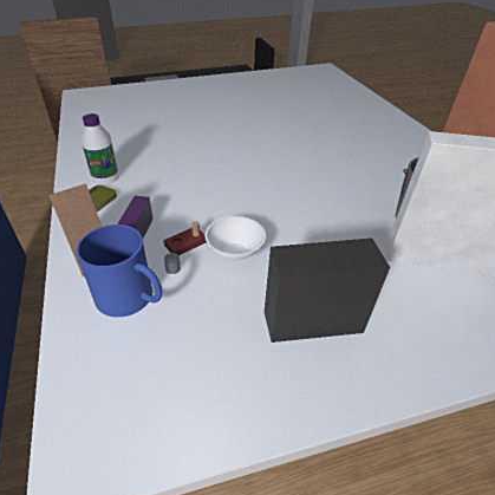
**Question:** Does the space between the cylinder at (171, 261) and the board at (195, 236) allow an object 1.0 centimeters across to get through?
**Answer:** Yes

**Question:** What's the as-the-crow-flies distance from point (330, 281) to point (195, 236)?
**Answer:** 27.6 centimeters

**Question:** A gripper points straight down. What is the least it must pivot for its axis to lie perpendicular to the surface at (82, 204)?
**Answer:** 69 degrees

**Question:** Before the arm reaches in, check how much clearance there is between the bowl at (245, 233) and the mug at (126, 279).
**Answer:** 10.0 centimeters

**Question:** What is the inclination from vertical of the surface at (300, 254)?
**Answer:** 90 degrees

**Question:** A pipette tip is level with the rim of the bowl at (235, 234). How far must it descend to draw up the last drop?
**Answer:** 3.5 centimeters

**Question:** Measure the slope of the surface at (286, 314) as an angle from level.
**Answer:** 90 degrees

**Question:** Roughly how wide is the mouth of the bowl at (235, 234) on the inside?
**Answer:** 9.1 centimeters

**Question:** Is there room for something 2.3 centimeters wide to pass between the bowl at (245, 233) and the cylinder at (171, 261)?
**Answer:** Yes

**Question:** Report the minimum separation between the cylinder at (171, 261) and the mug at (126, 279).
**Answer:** 3.2 centimeters

